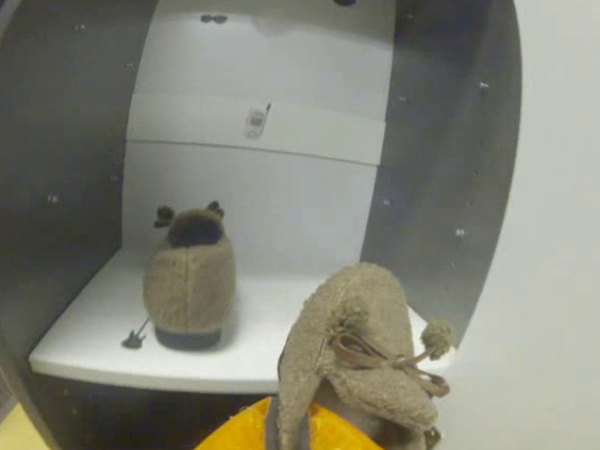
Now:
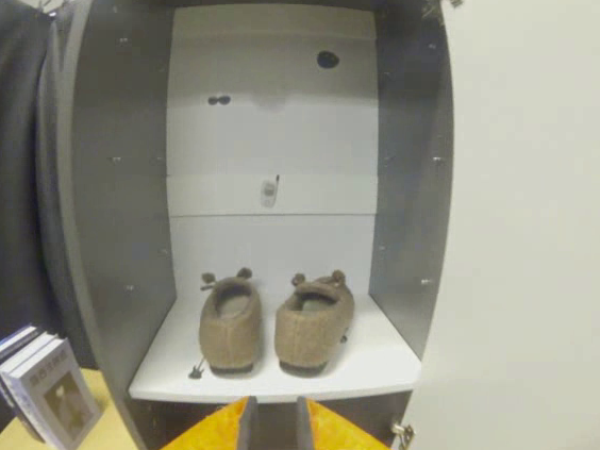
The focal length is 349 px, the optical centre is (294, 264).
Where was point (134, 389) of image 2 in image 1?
[38, 358]
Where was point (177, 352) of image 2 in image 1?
[109, 311]
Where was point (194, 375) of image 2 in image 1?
[130, 343]
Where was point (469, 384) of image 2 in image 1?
[550, 359]
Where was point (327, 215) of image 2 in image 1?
[320, 160]
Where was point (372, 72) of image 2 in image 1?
[390, 20]
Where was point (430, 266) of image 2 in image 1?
[470, 211]
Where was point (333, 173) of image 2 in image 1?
[333, 113]
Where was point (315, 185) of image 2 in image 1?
[311, 123]
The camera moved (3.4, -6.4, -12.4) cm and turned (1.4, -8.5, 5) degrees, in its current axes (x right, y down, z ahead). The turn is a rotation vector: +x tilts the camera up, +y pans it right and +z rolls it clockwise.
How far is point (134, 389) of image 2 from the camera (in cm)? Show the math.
Match in image 1: (38, 358)
Lens distortion: too large to triangulate
Depth ~ 33.0 cm
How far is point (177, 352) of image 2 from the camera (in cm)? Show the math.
Match in image 1: (109, 311)
Lens distortion: too large to triangulate
Depth ~ 41.4 cm
